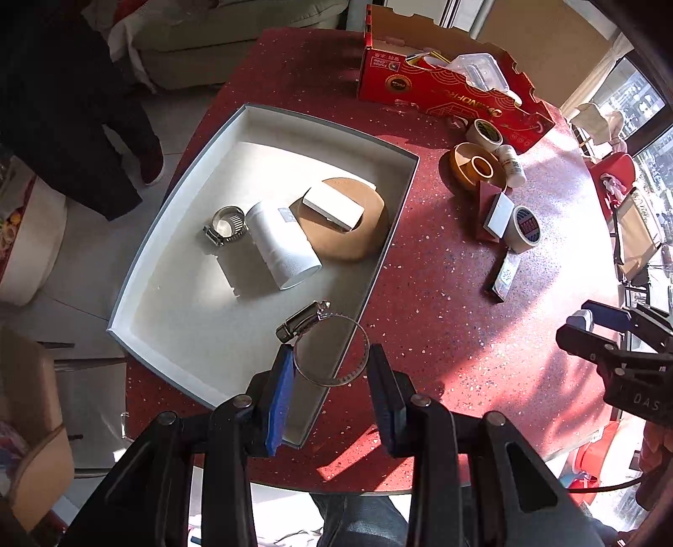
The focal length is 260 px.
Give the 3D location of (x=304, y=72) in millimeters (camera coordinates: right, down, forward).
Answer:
(-40, -333, 296)

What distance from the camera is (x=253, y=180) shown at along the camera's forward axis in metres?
0.247

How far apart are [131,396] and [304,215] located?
0.854 feet

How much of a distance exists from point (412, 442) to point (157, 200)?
3.642 feet

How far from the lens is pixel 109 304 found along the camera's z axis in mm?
730

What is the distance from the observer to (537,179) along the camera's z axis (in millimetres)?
286

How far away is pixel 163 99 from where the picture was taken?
0.935 metres

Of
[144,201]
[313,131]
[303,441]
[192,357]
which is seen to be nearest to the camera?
[303,441]

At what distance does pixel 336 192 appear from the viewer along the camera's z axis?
8.56 inches

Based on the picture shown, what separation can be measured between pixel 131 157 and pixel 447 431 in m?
1.445

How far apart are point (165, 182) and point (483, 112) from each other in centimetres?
107.7

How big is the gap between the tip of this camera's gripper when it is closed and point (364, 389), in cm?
10.9

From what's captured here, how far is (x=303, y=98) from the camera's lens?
28.2 cm

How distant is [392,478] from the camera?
20.0cm

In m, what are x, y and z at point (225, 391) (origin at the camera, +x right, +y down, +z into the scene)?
(-0.094, 0.094, 0.206)

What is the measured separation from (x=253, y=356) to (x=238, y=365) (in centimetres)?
1.6

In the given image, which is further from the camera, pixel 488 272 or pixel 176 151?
pixel 176 151

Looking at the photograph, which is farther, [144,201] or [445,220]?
[144,201]

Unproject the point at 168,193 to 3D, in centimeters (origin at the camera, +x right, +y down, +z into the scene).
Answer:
(-18.9, -11.0, 24.6)

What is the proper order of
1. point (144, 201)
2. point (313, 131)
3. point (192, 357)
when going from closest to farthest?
point (192, 357) < point (313, 131) < point (144, 201)

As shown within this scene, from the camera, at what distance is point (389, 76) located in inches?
9.21

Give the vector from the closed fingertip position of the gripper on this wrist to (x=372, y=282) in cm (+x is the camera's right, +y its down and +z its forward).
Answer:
(3.3, -3.8, 7.1)

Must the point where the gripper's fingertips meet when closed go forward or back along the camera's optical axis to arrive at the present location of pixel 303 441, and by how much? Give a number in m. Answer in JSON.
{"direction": "forward", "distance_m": 0.041}

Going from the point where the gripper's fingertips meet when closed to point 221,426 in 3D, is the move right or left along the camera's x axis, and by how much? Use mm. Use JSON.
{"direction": "left", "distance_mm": 32}

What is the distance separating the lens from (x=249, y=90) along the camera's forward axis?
11.14 inches

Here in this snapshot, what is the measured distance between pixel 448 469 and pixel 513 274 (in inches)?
10.59

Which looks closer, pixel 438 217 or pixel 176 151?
pixel 438 217
